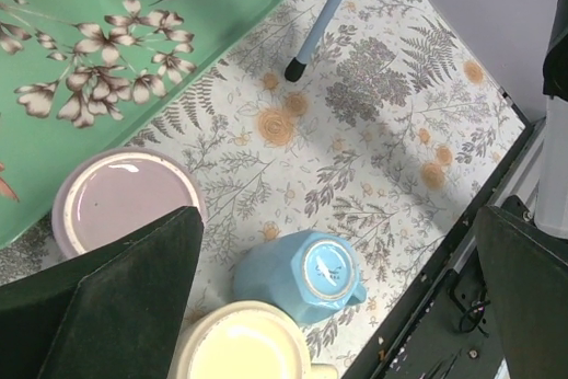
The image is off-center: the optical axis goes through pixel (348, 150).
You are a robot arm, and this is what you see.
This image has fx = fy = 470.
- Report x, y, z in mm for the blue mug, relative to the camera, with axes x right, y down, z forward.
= -37, 94, 357
